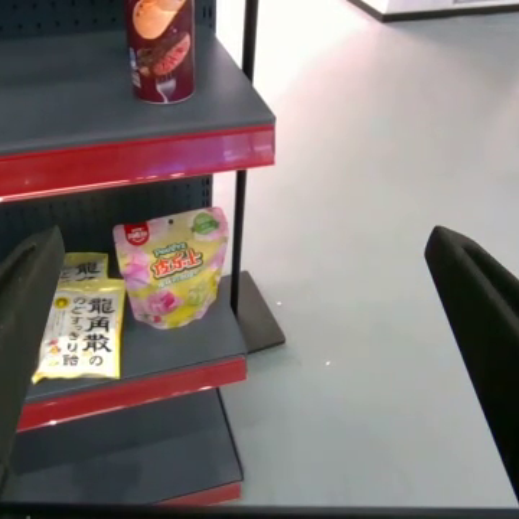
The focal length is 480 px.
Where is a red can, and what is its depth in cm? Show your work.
Location: (170, 38)
Opposite edges: (130, 51), (193, 51)
Size in pixels = 193 − 130 = 63 px
Real size ≈ 6.3 cm
Distance = focal length × real size / size in pixels = 480 × 6.3 / 63 = 48.0 cm
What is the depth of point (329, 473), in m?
1.215
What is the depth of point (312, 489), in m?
1.188
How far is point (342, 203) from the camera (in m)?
2.004
